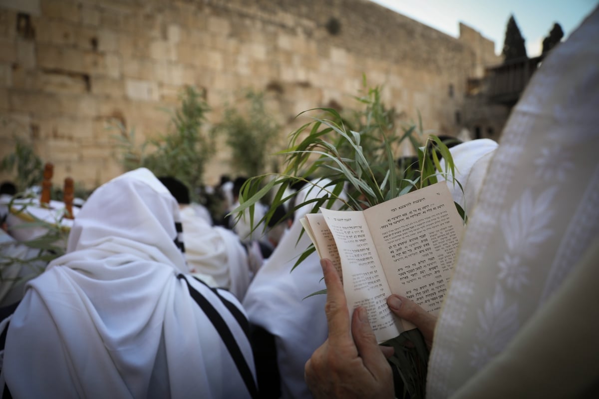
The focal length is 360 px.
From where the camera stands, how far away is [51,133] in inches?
260

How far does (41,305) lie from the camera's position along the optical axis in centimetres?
146

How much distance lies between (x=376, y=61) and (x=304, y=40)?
9.79ft

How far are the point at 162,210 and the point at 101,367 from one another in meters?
0.86

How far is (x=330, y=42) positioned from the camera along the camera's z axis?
1076 cm

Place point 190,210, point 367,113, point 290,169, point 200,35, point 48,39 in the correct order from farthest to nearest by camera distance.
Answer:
point 200,35 > point 48,39 > point 190,210 > point 367,113 > point 290,169

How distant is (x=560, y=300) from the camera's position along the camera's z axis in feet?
1.70

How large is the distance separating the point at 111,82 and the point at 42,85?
1162 mm

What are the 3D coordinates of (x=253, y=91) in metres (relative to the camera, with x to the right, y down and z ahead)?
(-1.05, -2.47, 8.25)

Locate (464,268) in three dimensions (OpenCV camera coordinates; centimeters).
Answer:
(32, 13, 70)

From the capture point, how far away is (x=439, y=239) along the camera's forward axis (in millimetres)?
961

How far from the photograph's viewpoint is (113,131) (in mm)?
6977

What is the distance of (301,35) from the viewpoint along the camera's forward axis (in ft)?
33.1

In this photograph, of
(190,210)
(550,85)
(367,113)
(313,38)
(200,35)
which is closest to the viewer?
(550,85)

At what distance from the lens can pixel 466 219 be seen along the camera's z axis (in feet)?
3.72

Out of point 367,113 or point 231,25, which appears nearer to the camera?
point 367,113

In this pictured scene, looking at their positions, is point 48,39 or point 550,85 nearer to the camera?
point 550,85

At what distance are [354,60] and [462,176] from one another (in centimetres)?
1072

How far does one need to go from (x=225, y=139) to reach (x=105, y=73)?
2624mm

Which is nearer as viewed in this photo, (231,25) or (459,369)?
(459,369)

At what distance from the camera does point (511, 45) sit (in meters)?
9.81

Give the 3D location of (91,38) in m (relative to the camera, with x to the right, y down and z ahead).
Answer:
(-4.02, -3.12, 6.95)

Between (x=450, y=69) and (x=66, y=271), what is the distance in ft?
51.0
